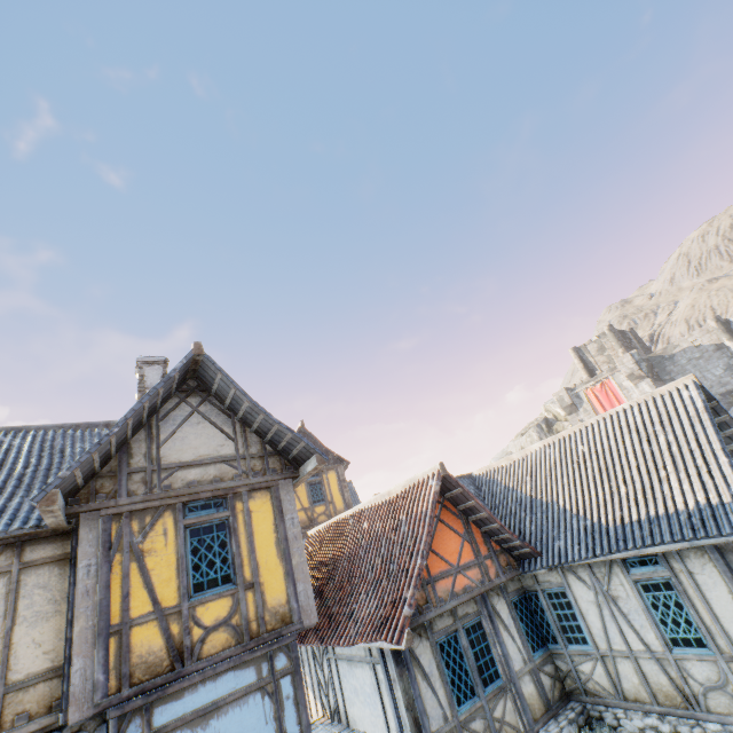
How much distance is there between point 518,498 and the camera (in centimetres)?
1148

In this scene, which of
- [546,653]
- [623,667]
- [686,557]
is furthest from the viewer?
[546,653]

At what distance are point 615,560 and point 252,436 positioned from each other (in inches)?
349

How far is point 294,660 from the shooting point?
22.9 feet

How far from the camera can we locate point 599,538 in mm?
8414

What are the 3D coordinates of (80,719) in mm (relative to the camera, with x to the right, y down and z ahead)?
(-4297, 5314, 5512)

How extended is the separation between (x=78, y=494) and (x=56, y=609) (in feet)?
6.53

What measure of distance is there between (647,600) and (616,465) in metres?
2.88

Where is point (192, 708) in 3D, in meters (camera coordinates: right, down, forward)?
(-2.84, 5.60, 6.00)

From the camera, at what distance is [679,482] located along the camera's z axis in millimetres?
7703

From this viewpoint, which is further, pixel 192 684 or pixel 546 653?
pixel 546 653

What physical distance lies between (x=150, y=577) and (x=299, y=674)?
3.31 m

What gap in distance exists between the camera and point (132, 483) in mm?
7230

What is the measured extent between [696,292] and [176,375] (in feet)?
306

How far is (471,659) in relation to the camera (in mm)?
8430

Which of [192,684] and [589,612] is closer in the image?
[192,684]

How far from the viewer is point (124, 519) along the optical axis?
688cm

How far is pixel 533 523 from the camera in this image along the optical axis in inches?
410

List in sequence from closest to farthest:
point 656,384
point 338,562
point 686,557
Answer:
1. point 686,557
2. point 338,562
3. point 656,384

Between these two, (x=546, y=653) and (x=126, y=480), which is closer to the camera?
(x=126, y=480)

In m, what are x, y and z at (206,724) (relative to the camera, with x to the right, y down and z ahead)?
(-2.61, 5.85, 5.99)

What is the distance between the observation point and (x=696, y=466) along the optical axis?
7.62 meters

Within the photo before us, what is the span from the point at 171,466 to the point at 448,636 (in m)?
7.33
